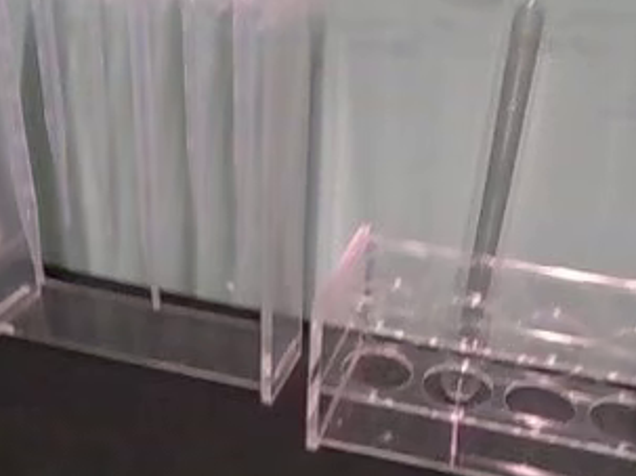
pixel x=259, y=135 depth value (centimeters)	40.0
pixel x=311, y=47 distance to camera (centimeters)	37.8
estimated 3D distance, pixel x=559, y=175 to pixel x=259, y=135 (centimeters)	14.2
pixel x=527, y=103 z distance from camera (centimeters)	35.6
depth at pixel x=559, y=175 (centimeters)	36.6
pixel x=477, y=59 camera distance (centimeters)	35.5
